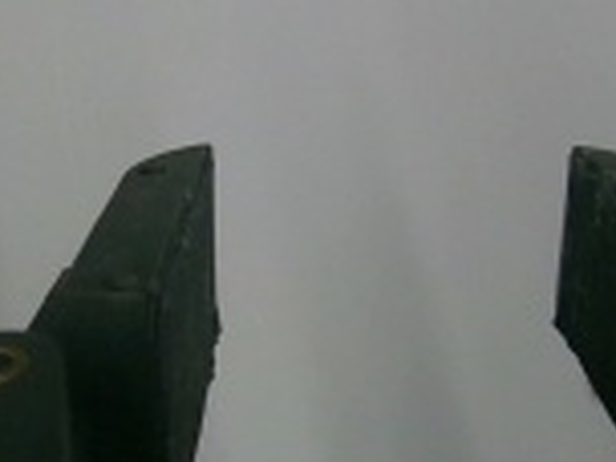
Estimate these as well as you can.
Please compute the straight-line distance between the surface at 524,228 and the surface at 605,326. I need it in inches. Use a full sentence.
The Euclidean distance from the surface at 524,228 to the surface at 605,326 measures 5.2 inches.
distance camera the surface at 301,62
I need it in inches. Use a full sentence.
The camera depth at the surface at 301,62 is 9.1 inches.
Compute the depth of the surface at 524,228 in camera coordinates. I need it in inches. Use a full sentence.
The camera is separated from the surface at 524,228 by 8.7 inches.
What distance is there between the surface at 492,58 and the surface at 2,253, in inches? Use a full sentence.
Measured point to point, the surface at 492,58 and the surface at 2,253 are 5.3 inches apart.
